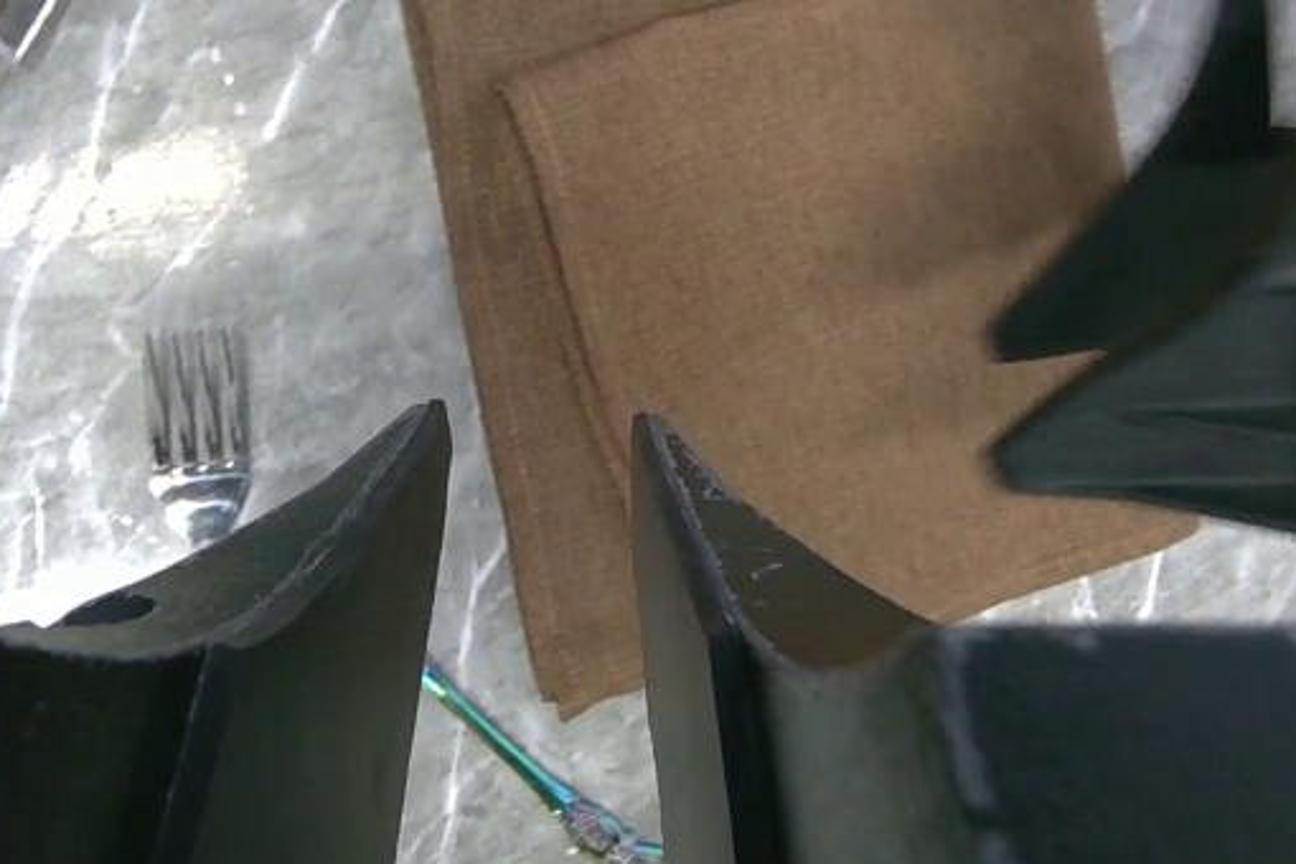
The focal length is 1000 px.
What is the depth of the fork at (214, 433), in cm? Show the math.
True span ~ 2.8 cm
Opposite edges: (149, 438), (251, 431)
Span in the image = sqrt((251 - 149)**2 + (438 - 431)**2) = 102 px
Depth = focal length * true span / span in the image = 1000 * 2.8 / 102 = 27.5 cm
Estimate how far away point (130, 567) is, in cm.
28.1
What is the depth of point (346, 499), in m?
0.104
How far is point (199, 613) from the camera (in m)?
0.072
